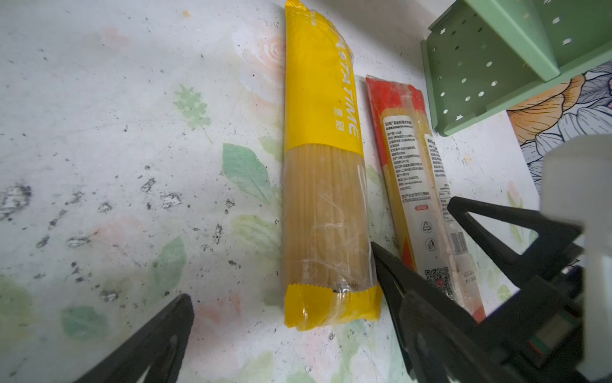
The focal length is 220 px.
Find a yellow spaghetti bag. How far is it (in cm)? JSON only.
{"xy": [334, 293], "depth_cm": 13.7}
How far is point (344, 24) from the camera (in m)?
0.29
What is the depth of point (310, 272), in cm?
13.8
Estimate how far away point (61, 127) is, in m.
0.13
